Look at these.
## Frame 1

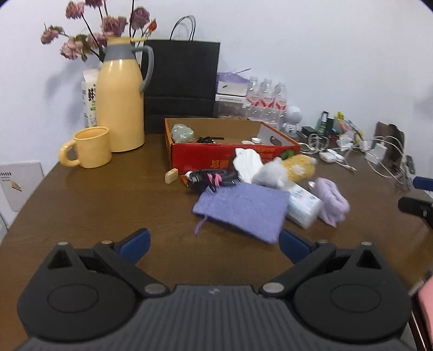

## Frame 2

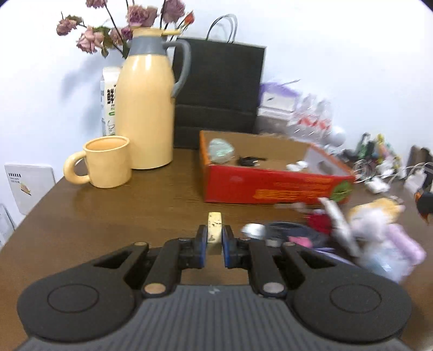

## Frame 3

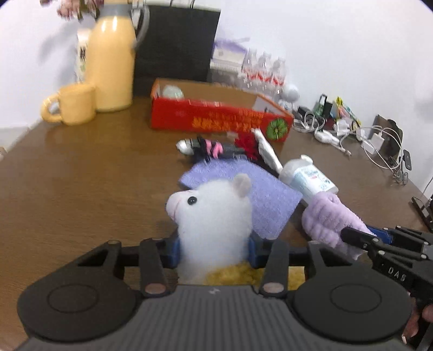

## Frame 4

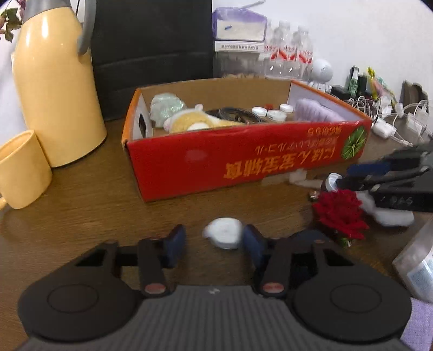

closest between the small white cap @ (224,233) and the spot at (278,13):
the small white cap @ (224,233)
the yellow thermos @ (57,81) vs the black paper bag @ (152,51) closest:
the yellow thermos
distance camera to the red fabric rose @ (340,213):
147 mm
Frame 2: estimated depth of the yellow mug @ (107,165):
326 mm
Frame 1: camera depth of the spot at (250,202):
316 mm
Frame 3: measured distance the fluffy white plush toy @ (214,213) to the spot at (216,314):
81 mm
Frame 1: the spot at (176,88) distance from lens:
597 mm
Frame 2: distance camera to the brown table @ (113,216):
283 mm
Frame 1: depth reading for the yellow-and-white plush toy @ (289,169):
376 mm
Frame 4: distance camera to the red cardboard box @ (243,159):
194 mm
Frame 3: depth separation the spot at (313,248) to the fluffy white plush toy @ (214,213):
42 mm
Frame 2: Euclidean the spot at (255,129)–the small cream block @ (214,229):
488 mm
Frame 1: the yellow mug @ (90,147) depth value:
393 mm
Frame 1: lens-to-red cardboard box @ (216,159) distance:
442 mm
